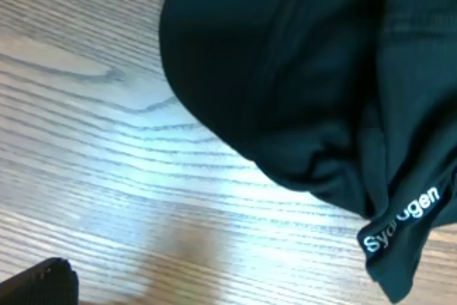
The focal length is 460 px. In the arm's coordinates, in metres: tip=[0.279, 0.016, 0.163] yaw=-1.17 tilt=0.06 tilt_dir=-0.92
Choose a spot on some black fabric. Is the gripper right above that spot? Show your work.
Black fabric: at (401, 54)
Going straight down, the gripper lands at: (277, 54)
Gap right in the picture ≈ 0.059 m
Gap up in the picture ≈ 0.009 m
Picture right, in the arm's axes = (cos(yaw), sin(yaw)) = (cos(-1.17), sin(-1.17)) = (0.390, -0.921)
Picture up, in the arm's axes = (-sin(yaw), cos(yaw)) = (0.921, 0.390)
Move = gap right * picture right + gap up * picture up = 0.059 * (0.390, -0.921) + 0.009 * (0.921, 0.390) = (0.031, -0.051) m
Target = tip + move = (0.279, 0.016) + (0.031, -0.051) = (0.310, -0.035) m
Length of the move = sqrt(0.031^2 + (-0.051)^2) = 0.060 m
Lined up (within 0.02 m)? 0.060 >= 0.02, so no
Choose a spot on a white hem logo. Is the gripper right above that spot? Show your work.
White hem logo: at (376, 242)
Going straight down, the gripper lands at: (277, 54)
Gap right in the picture ≈ 0.051 m
Gap up in the picture ≈ -0.091 m
Picture right, in the arm's axes = (cos(yaw), sin(yaw)) = (cos(-1.17), sin(-1.17)) = (0.390, -0.921)
Picture up, in the arm's axes = (-sin(yaw), cos(yaw)) = (0.921, 0.390)
Move = gap right * picture right + gap up * picture up = 0.051 * (0.390, -0.921) + (-0.091) * (0.921, 0.390) = (-0.064, -0.082) m
Target = tip + move = (0.279, 0.016) + (-0.064, -0.082) = (0.215, -0.066) m
Length of the move = sqrt((-0.064)^2 + (-0.082)^2) = 0.104 m
Lined up (within 0.02 m)? 0.104 >= 0.02, so no
